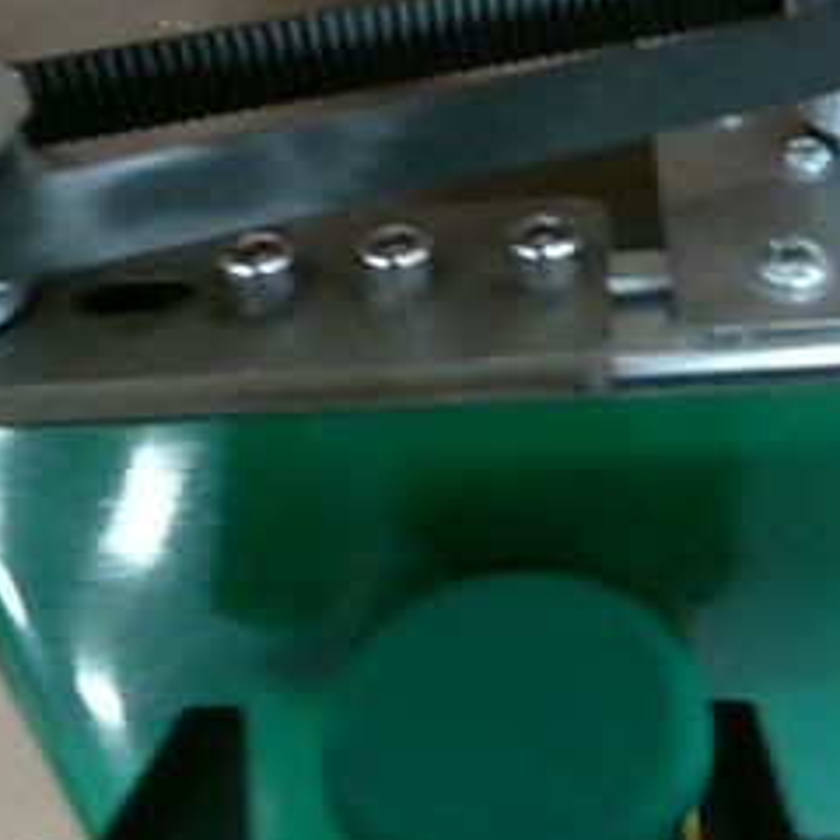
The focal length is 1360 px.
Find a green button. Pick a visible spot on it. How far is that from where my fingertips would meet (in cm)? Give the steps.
Where the fingertips would meet: pixel (471, 772), depth ≈ 16.4 cm
Green button: pixel (516, 722), depth ≈ 13.4 cm
Forward = object depth - fingertip depth = 13.4 - 16.4 = -3.0 cm
Right of the fingertips ≈ 0.6 cm
Down from the fingertips ≈ -1.6 cm
Total distance = sqrt(forward^2 + right^2 + down^2) = sqrt((-3.0)^2 + 0.6^2 + (-1.6)^2) = 3.5 cm
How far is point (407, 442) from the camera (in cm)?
13.7
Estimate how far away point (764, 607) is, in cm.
15.3
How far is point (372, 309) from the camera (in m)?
0.138
